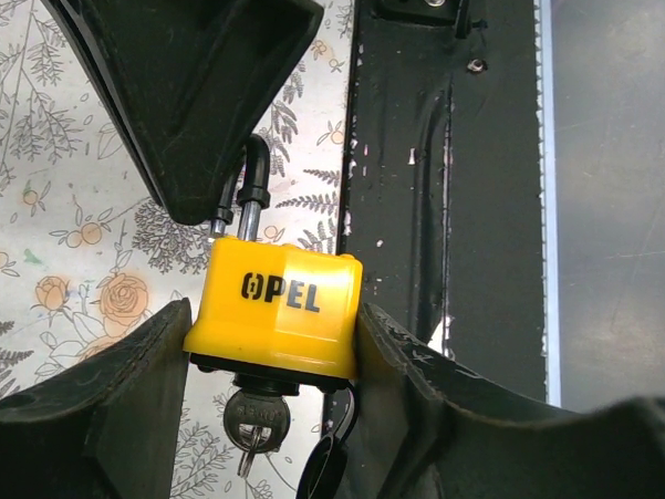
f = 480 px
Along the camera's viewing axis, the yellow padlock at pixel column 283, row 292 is 12.9 cm out.
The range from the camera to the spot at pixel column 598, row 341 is 28.8 cm.
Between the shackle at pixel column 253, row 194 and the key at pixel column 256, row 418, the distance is 6.6 cm.
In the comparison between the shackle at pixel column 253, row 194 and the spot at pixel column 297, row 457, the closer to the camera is the shackle at pixel column 253, row 194.
